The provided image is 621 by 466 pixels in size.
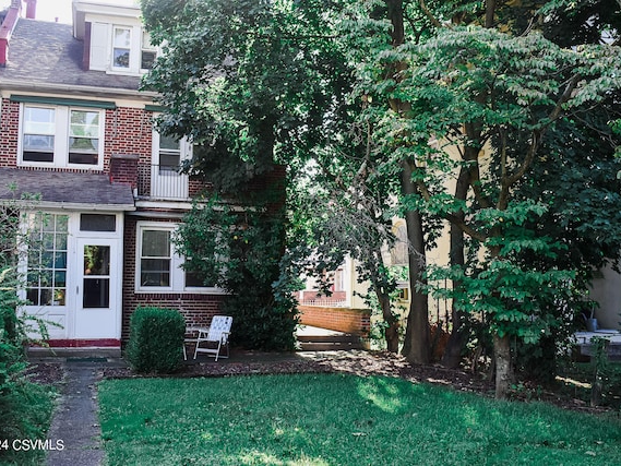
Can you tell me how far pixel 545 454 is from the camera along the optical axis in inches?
257

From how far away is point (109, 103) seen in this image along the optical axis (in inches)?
634

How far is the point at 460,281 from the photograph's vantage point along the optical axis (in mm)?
10028

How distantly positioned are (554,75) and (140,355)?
8.21 m

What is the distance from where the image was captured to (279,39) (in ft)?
41.3

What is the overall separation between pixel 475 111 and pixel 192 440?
562cm

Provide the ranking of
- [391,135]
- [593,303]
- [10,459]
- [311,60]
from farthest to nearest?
1. [311,60]
2. [593,303]
3. [391,135]
4. [10,459]

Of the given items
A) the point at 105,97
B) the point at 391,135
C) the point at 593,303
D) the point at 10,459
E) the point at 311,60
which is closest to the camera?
the point at 10,459

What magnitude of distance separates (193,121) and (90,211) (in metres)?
3.32

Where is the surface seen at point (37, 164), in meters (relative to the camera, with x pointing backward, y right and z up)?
(-15.68, -6.82, 1.72)

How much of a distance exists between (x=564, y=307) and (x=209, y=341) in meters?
7.83

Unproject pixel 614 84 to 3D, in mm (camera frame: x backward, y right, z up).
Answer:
(-7443, 3654, 1781)

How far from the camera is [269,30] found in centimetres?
1225

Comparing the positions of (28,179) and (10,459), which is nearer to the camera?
(10,459)

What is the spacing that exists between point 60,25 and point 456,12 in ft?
43.6

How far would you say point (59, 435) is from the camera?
7068 mm

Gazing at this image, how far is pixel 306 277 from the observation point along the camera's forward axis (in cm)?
1217

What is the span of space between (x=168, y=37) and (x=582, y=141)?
8059 mm

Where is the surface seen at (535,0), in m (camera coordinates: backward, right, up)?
(-10.67, 3.86, 3.99)

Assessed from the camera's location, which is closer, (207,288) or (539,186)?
(539,186)

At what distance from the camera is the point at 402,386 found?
34.3 feet

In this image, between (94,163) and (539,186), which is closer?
(539,186)

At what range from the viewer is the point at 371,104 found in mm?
12222
